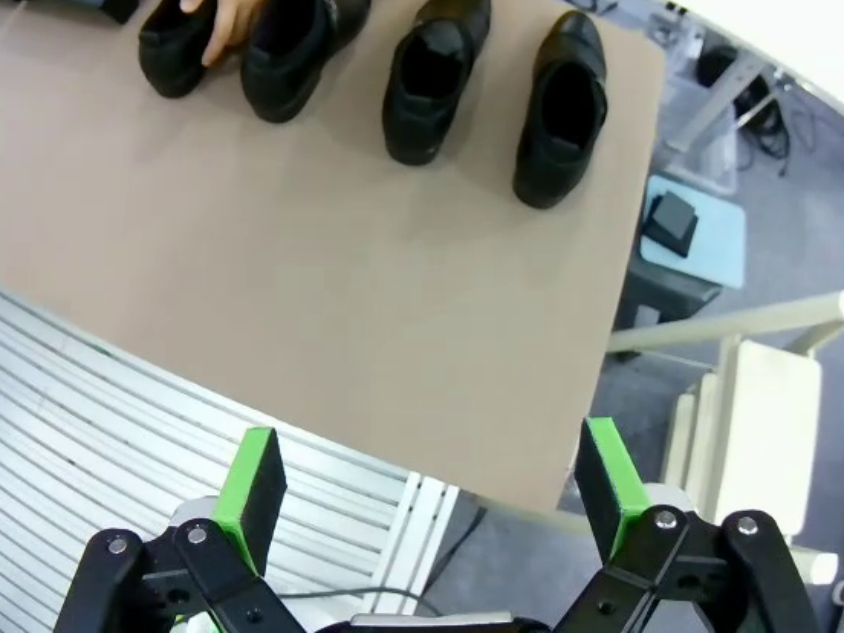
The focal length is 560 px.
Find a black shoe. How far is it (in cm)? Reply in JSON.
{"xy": [433, 60], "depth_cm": 53.5}
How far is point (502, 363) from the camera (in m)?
0.52
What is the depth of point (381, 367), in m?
0.51
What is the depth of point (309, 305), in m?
0.52
